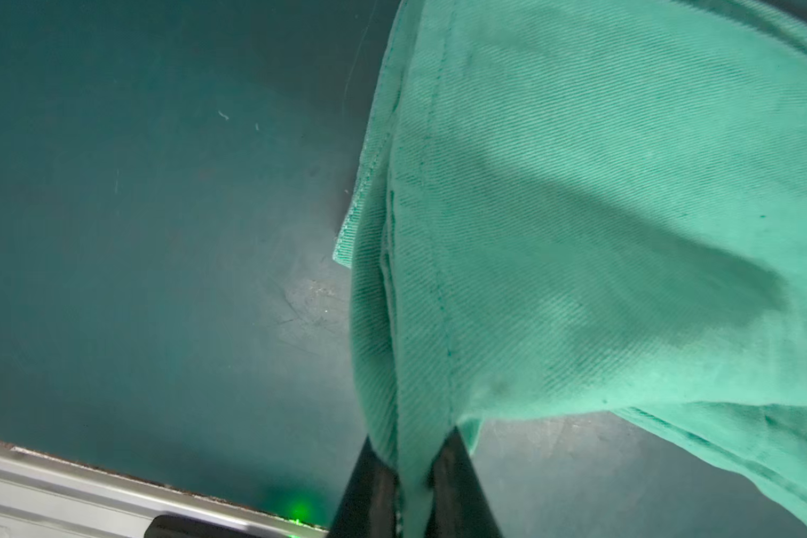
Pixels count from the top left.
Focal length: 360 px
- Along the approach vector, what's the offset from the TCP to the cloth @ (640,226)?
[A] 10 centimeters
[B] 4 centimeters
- [A]
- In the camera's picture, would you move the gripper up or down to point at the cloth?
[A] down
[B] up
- [B]
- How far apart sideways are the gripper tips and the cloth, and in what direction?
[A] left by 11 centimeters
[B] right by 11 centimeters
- [B]
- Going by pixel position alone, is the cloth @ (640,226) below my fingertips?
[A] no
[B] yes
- [A]
